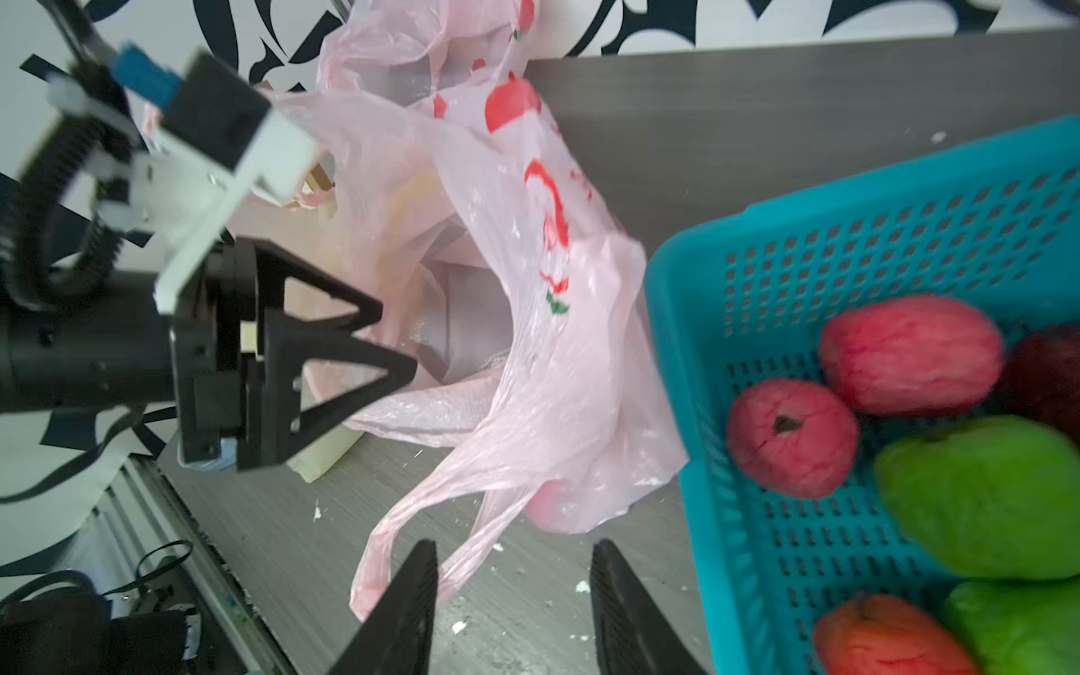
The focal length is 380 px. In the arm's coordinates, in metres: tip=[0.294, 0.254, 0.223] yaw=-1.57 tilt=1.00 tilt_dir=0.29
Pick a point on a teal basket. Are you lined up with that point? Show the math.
Teal basket: pixel (958, 223)
Spot straight below the gripper: (651, 552)
Offset right in the picture ≈ 0.188 m
Offset up in the picture ≈ 0.146 m
Picture right, in the arm's axes = (cos(yaw), sin(yaw)) = (cos(-1.57), sin(-1.57)) = (0.001, -1.000)
Picture up, in the arm's axes = (-sin(yaw), cos(yaw)) = (1.000, 0.001)
Move = offset right × picture right + offset up × picture up = 0.188 × (0.001, -1.000) + 0.146 × (1.000, 0.001) = (0.146, -0.188) m
New position = tip + move = (0.294, 0.254) + (0.146, -0.188) = (0.440, 0.066) m
Distance to move = √(0.146² + (-0.188)²) = 0.238 m
Lined up (within 0.02 m)? 0.238 ≥ 0.02, so no
